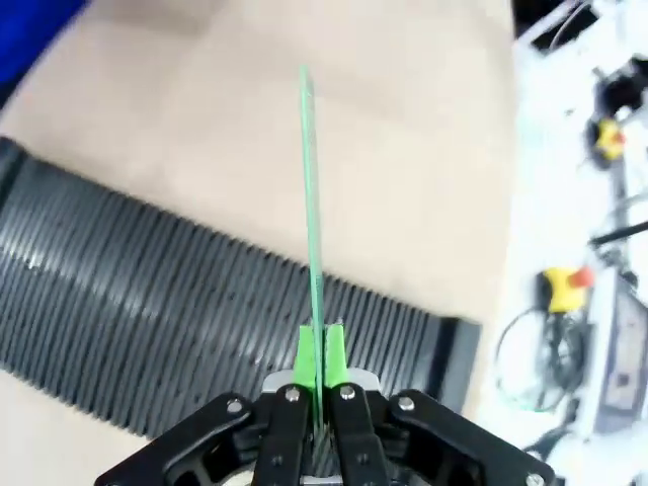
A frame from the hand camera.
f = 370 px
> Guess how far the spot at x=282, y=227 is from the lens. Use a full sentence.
The spot at x=282, y=227 is at a depth of 33.2 cm.
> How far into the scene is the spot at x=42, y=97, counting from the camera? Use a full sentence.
The depth of the spot at x=42, y=97 is 27.5 cm.
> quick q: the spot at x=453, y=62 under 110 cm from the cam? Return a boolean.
True
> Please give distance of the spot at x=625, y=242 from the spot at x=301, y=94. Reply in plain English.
Straight-line distance, the spot at x=625, y=242 to the spot at x=301, y=94: 87.6 cm.
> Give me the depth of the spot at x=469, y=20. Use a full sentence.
The range from the camera to the spot at x=469, y=20 is 49.2 cm.
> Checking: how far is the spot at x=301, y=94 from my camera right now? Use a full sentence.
The distance from the camera to the spot at x=301, y=94 is 36.1 cm.
